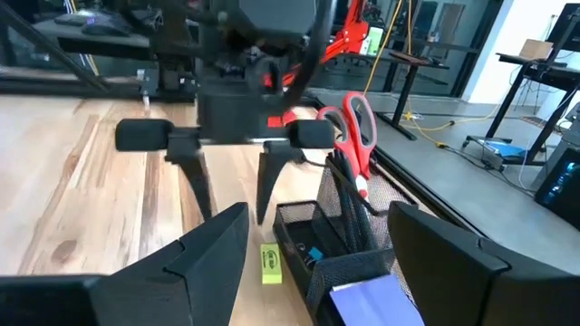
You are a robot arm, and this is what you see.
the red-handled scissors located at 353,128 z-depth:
13 inches
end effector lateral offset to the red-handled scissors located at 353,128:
right 2 inches
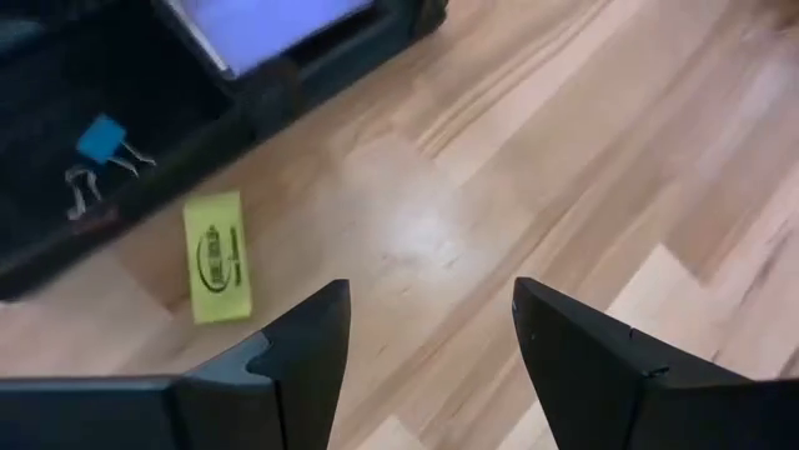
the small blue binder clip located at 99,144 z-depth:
6 inches
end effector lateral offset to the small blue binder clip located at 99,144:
left 5 inches
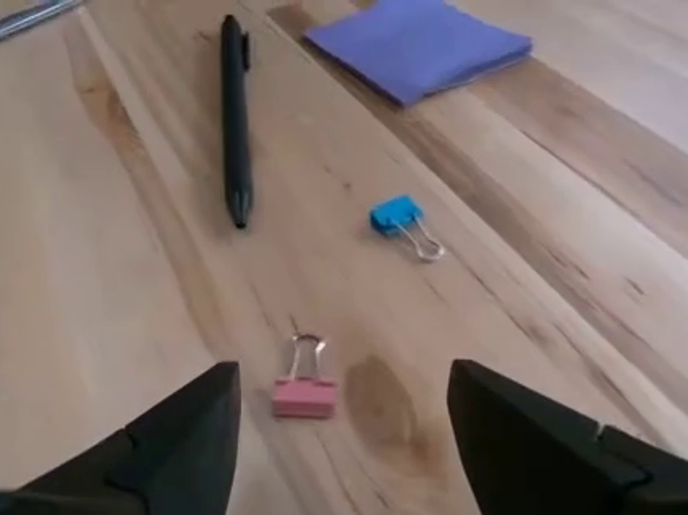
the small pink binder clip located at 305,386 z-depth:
5 inches
